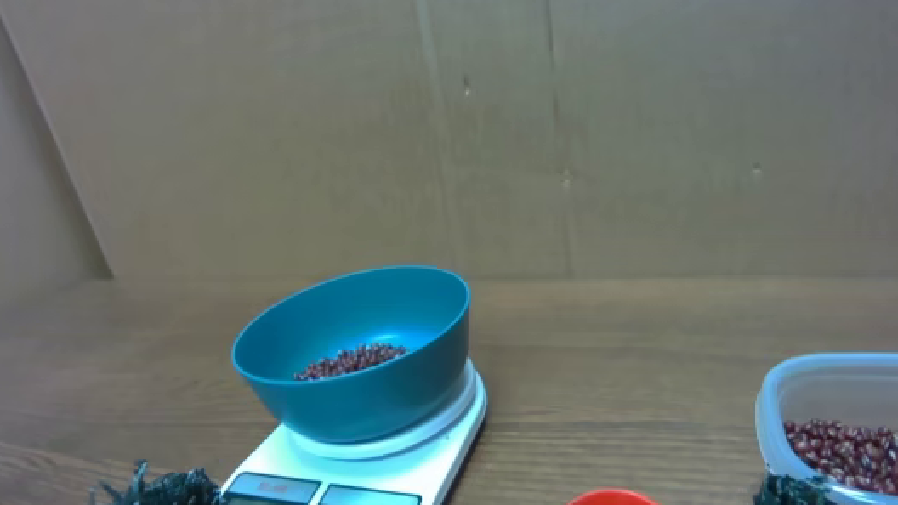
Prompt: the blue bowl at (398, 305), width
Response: Maybe 5.4in.

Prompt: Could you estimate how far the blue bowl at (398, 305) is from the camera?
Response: That's 18.3in.

